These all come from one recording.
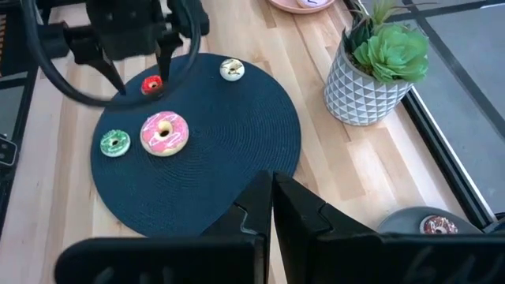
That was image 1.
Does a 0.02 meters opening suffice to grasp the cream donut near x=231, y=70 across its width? No.
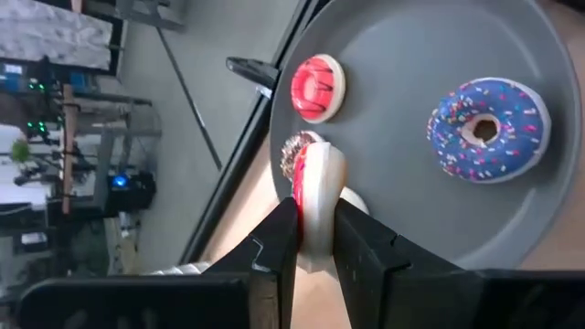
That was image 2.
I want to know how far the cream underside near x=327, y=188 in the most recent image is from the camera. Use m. About 0.098 meters.
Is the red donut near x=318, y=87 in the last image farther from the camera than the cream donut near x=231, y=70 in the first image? No.
